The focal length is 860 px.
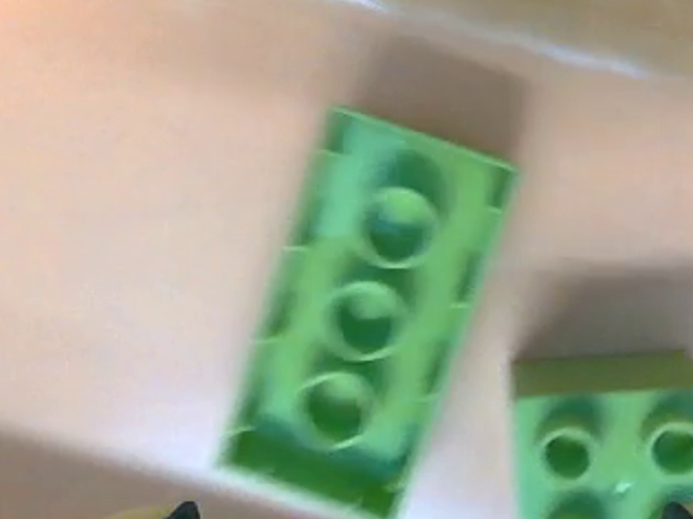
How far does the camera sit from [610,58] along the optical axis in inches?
5.45

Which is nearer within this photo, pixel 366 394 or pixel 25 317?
pixel 366 394

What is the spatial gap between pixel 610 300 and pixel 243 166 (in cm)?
6.8

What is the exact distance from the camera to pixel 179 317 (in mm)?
160

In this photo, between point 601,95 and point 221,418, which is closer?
point 601,95

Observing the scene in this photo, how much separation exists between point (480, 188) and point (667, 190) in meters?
0.032

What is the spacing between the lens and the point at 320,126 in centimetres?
14.9

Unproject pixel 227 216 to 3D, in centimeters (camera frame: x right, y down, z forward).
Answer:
(-2.1, -0.8, 15.5)

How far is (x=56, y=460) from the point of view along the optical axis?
16.9 centimetres

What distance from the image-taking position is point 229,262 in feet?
0.513

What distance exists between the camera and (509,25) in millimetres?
139

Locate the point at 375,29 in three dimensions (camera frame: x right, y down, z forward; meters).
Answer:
(0.005, -0.039, 0.144)

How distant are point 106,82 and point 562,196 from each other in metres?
0.082

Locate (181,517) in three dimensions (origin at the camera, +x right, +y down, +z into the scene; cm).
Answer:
(-1.6, 2.6, 8.8)

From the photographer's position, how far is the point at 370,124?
13.6 centimetres

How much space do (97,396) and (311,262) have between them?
5.3cm

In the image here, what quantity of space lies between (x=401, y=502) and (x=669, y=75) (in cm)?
8.4

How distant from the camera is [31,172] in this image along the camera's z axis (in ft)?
0.523

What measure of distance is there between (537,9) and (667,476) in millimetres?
76

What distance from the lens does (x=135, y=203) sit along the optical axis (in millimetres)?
157

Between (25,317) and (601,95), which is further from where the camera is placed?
(25,317)
